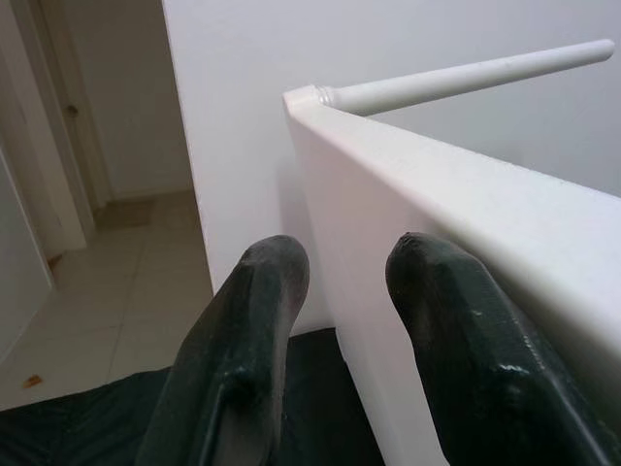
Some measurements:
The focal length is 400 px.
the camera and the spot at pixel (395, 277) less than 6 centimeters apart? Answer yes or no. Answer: no
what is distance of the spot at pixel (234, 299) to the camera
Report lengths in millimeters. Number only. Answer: 68
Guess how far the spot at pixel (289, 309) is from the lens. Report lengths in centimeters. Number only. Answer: 7.9
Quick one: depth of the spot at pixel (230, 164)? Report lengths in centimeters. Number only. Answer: 46.9
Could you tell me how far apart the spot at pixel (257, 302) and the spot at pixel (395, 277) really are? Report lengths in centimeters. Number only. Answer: 3.8
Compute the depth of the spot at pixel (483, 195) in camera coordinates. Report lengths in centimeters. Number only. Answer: 10.5
